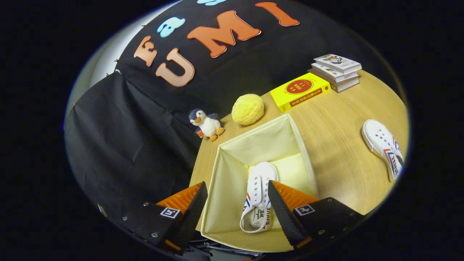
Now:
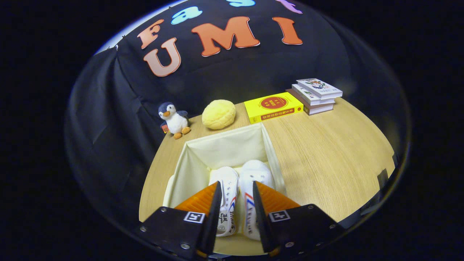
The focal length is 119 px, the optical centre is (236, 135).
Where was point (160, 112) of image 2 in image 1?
[191, 120]
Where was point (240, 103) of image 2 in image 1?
[266, 94]
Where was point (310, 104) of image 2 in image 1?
[336, 81]
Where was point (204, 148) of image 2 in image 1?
[237, 148]
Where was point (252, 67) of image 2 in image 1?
[265, 56]
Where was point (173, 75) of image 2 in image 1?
[193, 81]
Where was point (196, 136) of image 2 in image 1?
[230, 135]
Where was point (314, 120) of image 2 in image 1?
[345, 97]
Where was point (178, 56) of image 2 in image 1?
[188, 63]
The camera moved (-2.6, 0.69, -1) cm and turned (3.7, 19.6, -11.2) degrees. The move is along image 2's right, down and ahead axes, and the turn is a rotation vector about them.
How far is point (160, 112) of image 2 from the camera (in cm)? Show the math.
In image 1: (191, 120)
Lens distortion: too large to triangulate
Depth by eye ≈ 52.2 cm
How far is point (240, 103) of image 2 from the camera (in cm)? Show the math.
In image 1: (266, 94)
Lens distortion: too large to triangulate
Depth by eye ≈ 76.6 cm
